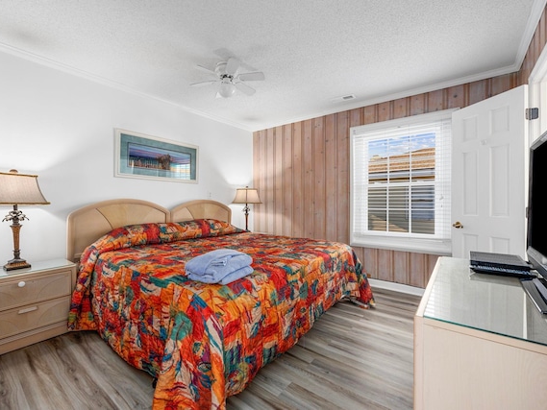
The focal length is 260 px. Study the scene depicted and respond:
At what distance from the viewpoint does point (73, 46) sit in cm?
228

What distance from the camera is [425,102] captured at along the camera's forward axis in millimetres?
3304

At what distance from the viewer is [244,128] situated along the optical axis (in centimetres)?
480

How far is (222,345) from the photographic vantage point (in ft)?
4.39

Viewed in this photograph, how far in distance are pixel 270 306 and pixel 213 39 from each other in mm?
2188

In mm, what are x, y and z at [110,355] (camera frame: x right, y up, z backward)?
(-1255, -1157, -1973)

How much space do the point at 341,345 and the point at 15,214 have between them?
292 centimetres

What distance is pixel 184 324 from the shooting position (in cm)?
139

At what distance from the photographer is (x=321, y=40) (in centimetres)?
230

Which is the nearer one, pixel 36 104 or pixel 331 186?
pixel 36 104

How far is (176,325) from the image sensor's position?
4.62ft

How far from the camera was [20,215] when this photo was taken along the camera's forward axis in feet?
7.58

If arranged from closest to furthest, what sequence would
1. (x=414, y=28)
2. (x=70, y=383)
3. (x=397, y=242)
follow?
1. (x=70, y=383)
2. (x=414, y=28)
3. (x=397, y=242)

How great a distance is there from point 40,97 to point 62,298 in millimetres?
1916

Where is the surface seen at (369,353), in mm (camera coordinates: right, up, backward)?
(741, -1156, -2078)

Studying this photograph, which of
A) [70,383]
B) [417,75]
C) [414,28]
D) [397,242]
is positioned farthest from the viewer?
[397,242]

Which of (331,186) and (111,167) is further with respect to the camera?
(331,186)

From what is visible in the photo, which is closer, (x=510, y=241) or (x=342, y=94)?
(x=510, y=241)

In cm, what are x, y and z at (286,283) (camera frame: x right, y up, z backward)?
(9, -56, -189)

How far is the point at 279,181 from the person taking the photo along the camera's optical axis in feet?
15.1

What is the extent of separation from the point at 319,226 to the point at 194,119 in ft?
8.23

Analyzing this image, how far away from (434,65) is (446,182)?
1.31 metres

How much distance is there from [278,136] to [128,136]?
7.85ft
